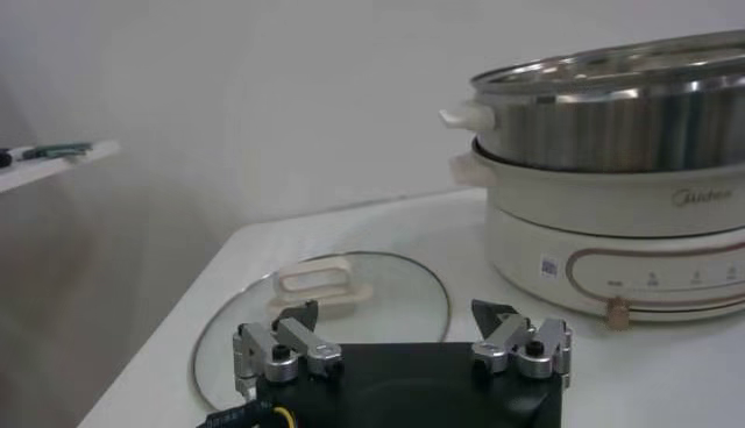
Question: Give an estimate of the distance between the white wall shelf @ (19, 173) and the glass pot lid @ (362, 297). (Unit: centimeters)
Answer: About 42.3cm.

